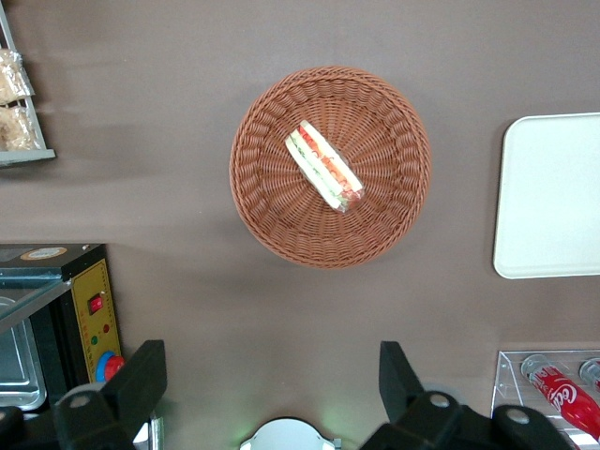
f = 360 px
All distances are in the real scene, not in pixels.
pixel [292, 289] distance from pixel [200, 419] = 33.5 cm.
camera-to-pixel [511, 373] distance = 67.1 cm.
the sandwich at [323, 164] distance from viewpoint = 48.8 cm.
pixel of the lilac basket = Lilac basket not visible.
